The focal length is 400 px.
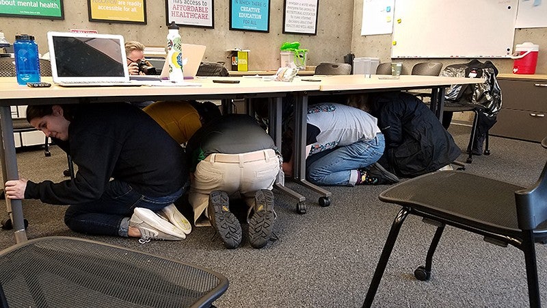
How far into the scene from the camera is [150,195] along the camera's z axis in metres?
1.79

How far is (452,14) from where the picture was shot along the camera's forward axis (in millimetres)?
5004

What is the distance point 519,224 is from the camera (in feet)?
2.61

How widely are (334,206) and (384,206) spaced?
0.29 m

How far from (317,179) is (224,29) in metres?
3.18

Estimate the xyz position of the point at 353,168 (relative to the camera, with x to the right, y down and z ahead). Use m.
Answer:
(0.53, 0.09, 2.64)

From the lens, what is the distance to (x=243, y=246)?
1.75 meters

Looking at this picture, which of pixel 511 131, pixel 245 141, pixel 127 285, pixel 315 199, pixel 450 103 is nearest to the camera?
pixel 127 285

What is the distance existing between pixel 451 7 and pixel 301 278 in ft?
15.4

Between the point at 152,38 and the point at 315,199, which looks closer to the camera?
the point at 315,199

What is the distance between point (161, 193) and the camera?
1.80 meters

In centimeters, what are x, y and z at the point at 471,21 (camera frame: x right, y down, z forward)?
(240, -160, 484)

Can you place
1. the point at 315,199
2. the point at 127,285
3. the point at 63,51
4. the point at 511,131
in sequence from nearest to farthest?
1. the point at 127,285
2. the point at 63,51
3. the point at 315,199
4. the point at 511,131

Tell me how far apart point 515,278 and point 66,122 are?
1861 millimetres

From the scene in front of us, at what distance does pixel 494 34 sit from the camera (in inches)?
184

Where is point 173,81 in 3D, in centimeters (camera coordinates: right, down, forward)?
(-47, -34, 185)

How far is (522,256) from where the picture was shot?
67.1 inches

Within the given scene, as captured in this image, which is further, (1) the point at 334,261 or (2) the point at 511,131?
(2) the point at 511,131

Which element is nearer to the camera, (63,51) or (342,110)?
(63,51)

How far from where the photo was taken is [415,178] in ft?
4.02

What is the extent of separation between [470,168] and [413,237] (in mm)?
1530

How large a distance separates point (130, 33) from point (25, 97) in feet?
11.2

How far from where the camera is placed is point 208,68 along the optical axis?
3.13 meters
